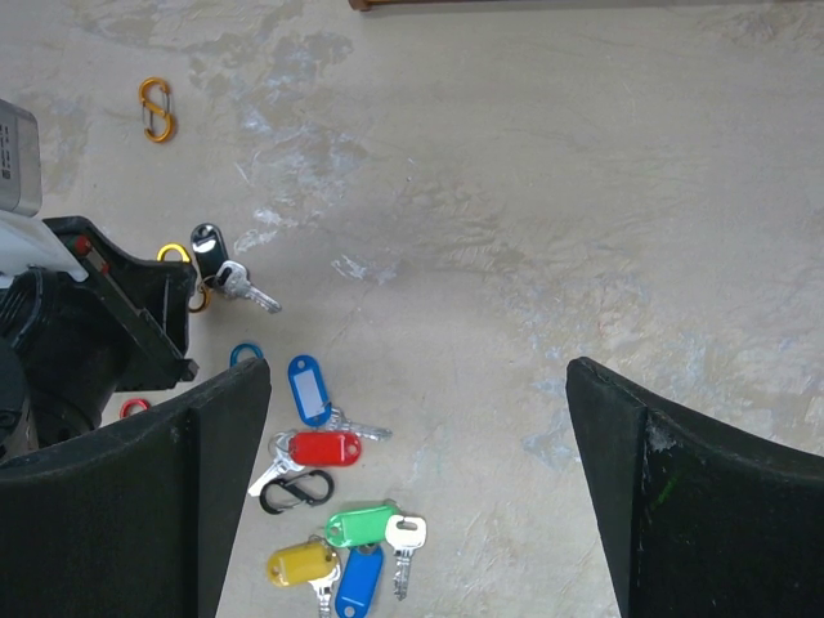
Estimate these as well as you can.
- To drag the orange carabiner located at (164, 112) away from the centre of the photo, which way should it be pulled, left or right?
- left
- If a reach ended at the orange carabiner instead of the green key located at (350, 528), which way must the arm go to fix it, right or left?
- right
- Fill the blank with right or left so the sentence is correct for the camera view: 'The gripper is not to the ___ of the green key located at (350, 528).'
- left
